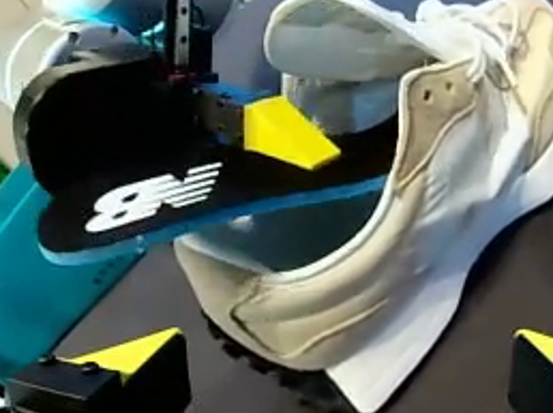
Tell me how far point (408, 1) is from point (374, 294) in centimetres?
42.4

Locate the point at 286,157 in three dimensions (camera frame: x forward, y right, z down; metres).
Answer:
(0.187, 0.004, -0.020)

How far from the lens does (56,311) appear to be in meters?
0.477

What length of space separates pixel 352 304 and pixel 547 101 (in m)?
0.136

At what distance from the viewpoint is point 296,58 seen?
0.655ft

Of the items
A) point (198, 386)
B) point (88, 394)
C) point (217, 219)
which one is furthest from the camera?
point (198, 386)

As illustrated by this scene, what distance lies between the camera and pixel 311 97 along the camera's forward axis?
21.9 centimetres

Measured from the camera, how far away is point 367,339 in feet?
0.631

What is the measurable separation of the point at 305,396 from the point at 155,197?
14.7 cm

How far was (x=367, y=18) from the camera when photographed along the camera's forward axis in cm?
17.4

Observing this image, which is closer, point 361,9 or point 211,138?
point 361,9

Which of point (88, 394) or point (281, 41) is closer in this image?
point (88, 394)

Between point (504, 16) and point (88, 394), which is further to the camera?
point (504, 16)

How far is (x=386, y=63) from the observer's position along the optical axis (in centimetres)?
19.5

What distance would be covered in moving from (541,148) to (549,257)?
5.6 cm

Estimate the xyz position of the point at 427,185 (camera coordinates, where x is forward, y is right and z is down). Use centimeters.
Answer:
(16.9, 5.9, -0.8)

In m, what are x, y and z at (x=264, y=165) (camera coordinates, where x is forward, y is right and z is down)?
(0.183, -0.005, -0.016)

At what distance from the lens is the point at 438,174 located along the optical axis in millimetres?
171

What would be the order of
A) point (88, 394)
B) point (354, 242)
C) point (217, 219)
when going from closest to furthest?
point (88, 394)
point (217, 219)
point (354, 242)

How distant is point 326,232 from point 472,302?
8.6 cm

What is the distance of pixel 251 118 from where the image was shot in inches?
7.58

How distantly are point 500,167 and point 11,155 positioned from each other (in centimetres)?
287.3

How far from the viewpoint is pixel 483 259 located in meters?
0.222
